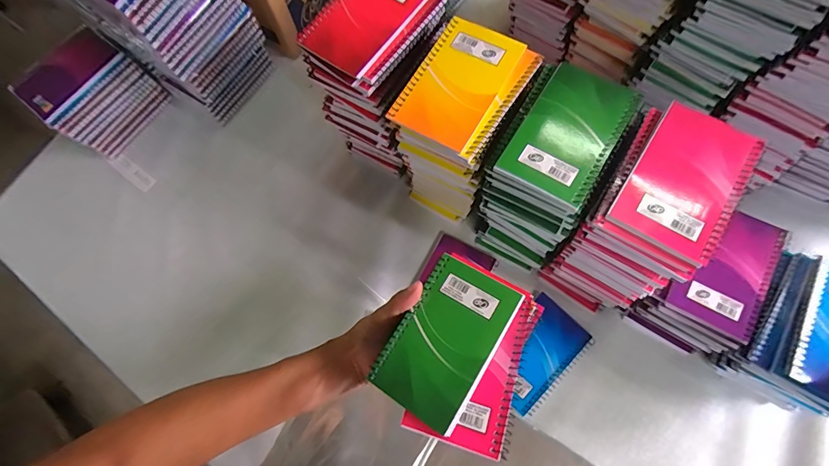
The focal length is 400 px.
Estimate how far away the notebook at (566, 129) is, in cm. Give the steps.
Edge pixels: (602, 77), (537, 191)
Physical span ≈ 11.9 cm
Apparent span = √((602 − 537)² + (191 − 77)²) = 131 px
Distance from the camera = focal length × physical span ÷ apparent span = 400 × 11.9 ÷ 131 = 36.3 cm
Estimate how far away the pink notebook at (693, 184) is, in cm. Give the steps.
Edge pixels: (717, 118), (653, 244)
Physical span ≈ 11.9 cm
Apparent span = √((717 − 653)² + (244 − 118)²) = 141 px
Distance from the camera = focal length × physical span ÷ apparent span = 400 × 11.9 ÷ 141 = 33.8 cm
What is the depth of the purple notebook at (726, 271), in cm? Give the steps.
Edge pixels: (750, 215), (705, 325)
Physical span ≈ 12.2 cm
Apparent span = √((750 − 705)² + (325 − 215)²) = 119 px
Distance from the camera = focal length × physical span ÷ apparent span = 400 × 12.2 ÷ 119 = 41.0 cm
